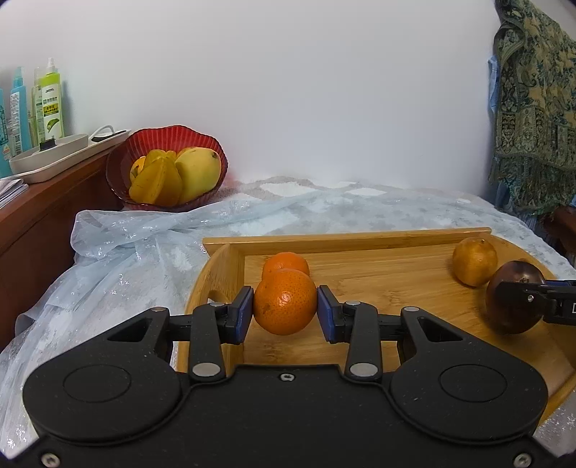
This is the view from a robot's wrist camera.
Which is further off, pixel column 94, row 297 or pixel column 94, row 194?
pixel column 94, row 194

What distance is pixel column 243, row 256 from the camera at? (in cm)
27.1 cm

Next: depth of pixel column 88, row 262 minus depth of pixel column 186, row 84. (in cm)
-22.9 cm

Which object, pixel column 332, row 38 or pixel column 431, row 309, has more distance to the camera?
pixel column 332, row 38

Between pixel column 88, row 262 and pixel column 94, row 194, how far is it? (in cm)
16.2 cm

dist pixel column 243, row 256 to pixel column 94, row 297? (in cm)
16.8 cm

